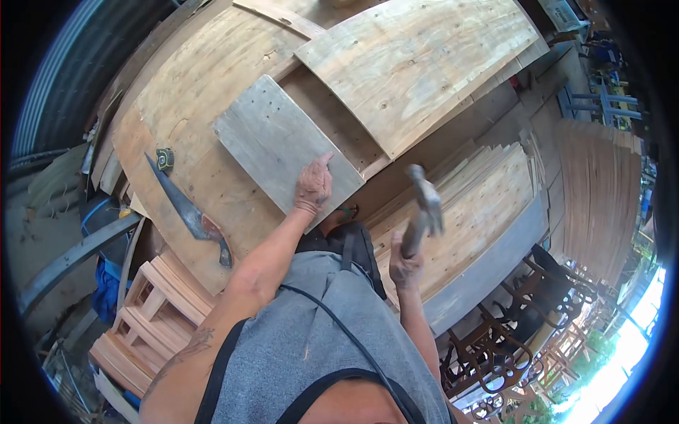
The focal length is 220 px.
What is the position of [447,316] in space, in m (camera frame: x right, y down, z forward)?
(0.719, 0.673, 1.185)

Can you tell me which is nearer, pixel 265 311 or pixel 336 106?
pixel 265 311

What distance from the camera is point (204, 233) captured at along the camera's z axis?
0.586 m

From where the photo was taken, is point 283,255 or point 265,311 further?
point 283,255

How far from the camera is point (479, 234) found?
3.495 ft

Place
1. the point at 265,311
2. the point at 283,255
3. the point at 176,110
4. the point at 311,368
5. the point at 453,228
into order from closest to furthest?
the point at 311,368 < the point at 265,311 < the point at 283,255 < the point at 176,110 < the point at 453,228

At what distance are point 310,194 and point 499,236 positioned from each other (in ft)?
4.120

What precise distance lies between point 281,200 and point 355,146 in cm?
25.3

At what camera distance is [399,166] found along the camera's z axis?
136.7 cm

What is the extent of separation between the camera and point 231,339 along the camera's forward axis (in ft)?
0.621

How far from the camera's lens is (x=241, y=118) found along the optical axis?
1.542ft

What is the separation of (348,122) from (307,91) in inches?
5.95

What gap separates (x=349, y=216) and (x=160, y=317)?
3.980 feet

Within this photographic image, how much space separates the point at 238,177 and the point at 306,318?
45.9 centimetres

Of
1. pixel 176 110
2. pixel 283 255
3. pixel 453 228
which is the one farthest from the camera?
pixel 453 228

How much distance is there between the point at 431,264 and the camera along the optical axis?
42.05 inches

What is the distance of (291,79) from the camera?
521 millimetres

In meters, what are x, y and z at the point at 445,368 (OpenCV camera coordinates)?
(1.226, 1.776, 1.804)

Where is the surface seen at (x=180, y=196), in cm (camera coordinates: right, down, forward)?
(-50.4, -5.7, 55.9)

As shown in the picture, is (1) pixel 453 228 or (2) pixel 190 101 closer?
(2) pixel 190 101

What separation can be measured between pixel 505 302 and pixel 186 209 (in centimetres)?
284.6

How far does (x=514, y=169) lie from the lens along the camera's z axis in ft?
3.194

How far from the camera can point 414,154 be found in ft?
4.307
